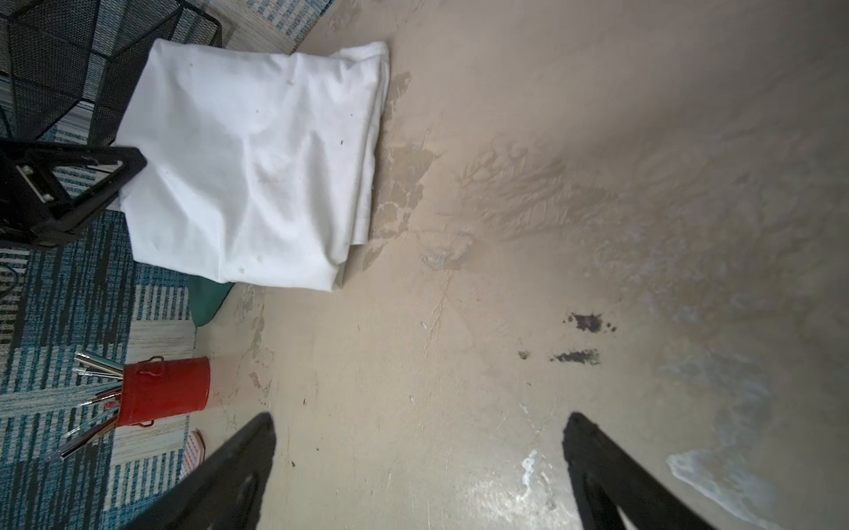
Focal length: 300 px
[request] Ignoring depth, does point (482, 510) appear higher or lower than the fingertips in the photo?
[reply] Lower.
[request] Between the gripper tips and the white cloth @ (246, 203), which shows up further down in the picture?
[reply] The gripper tips.
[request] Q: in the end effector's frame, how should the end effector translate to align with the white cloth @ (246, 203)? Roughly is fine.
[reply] 160 mm left; 8 mm up.
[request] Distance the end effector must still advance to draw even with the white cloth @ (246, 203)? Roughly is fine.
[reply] About 213 mm.
